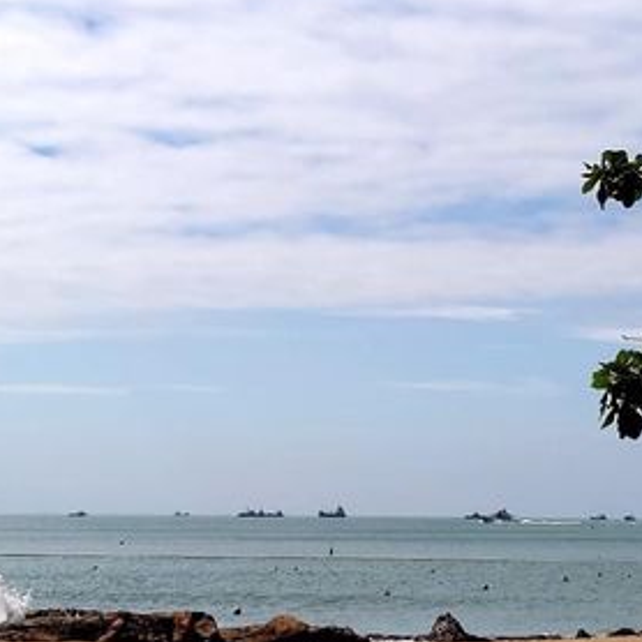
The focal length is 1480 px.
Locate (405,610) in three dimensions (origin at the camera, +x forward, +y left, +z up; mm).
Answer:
(60583, -3399, -11728)

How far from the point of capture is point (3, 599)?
1897 inches

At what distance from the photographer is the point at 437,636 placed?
122 feet

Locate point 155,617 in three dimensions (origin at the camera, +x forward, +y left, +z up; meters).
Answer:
(34.43, 3.82, -6.85)

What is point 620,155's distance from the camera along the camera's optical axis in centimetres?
1765

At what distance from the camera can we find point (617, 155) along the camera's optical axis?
17.7m

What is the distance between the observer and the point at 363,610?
60478 millimetres

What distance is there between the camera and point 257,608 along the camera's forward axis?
62003 millimetres

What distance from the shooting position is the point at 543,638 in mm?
38052

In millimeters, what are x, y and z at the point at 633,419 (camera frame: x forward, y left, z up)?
(16168, -3380, -1059)

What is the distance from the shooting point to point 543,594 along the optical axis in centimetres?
7312

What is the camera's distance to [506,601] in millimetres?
67843
